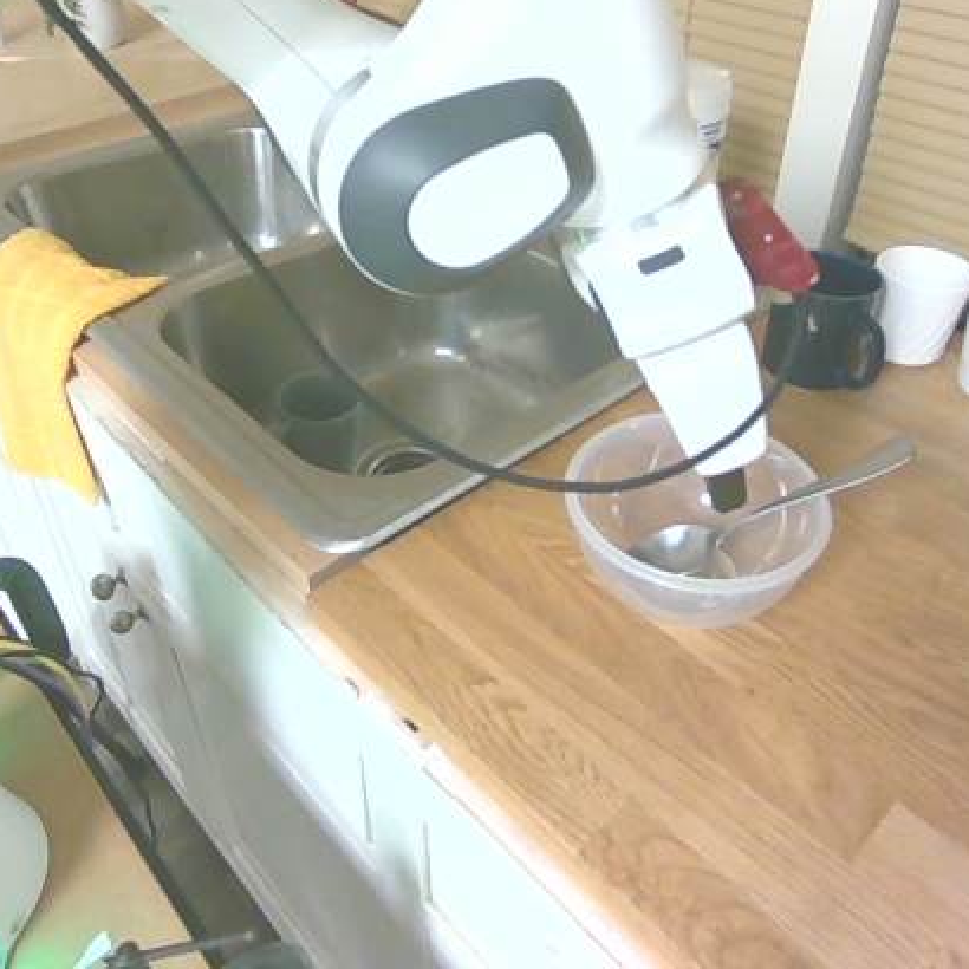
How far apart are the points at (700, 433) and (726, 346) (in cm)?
4.5
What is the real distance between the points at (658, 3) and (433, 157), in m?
0.12
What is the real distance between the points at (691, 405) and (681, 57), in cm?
15.3
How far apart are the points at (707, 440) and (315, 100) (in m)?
0.24
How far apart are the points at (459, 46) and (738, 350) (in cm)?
17.9
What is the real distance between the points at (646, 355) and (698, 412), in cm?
3.6
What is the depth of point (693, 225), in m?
0.42
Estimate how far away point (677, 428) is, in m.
0.43
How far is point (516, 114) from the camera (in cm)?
35.6
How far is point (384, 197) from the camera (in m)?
0.36
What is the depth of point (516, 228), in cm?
37.8
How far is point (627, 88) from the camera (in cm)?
38.2
